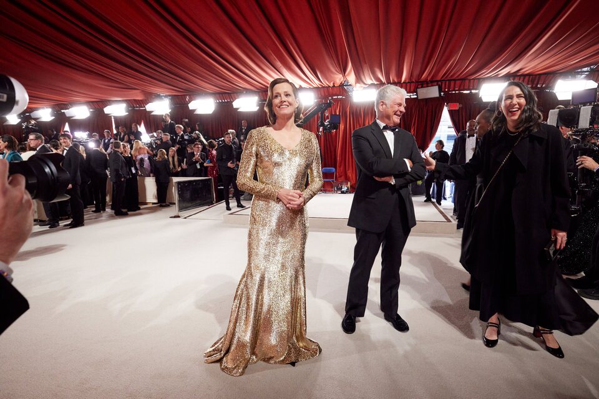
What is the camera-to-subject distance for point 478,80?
8.62 metres

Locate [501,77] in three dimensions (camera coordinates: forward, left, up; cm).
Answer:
(831, -579, 349)

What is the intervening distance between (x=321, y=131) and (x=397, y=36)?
174 inches

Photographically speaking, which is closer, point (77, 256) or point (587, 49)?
point (77, 256)

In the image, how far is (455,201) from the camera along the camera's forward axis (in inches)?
247

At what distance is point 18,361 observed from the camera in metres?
1.96

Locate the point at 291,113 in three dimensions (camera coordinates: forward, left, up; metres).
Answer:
(1.74, 0.05, 0.52)

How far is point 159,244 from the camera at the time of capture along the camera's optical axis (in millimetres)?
4598

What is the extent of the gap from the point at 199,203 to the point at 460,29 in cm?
685

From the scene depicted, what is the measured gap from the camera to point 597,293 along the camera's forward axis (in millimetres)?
2787

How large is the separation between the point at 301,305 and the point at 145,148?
329 inches

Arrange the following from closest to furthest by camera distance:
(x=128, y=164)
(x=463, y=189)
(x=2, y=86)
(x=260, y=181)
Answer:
(x=2, y=86), (x=260, y=181), (x=463, y=189), (x=128, y=164)

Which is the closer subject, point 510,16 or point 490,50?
point 510,16

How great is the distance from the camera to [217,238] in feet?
15.9

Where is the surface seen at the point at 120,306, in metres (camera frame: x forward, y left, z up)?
(2.69, 1.66, -0.99)

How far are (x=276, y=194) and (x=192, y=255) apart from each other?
2829 mm

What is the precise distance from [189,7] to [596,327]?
237 inches

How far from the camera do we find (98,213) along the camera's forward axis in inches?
299

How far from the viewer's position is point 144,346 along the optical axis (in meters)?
2.09

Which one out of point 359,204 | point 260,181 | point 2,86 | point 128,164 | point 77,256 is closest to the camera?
point 2,86

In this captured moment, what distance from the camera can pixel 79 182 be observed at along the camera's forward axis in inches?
222

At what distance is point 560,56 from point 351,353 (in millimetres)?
8582

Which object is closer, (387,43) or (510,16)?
(510,16)
